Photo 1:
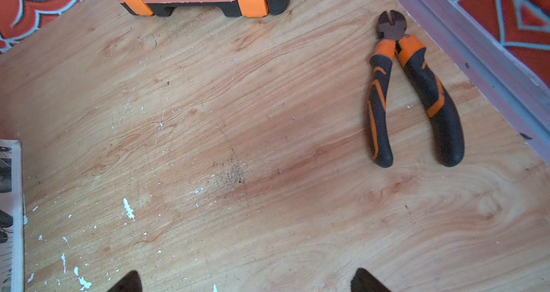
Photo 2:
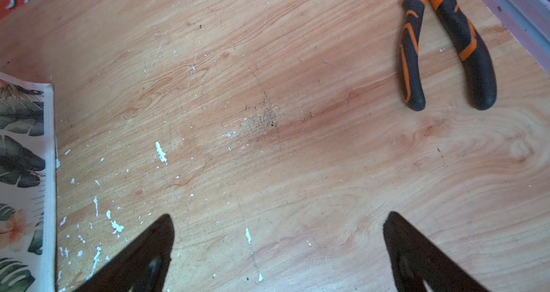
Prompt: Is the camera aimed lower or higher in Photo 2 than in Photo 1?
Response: lower

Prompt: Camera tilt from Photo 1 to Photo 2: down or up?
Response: down

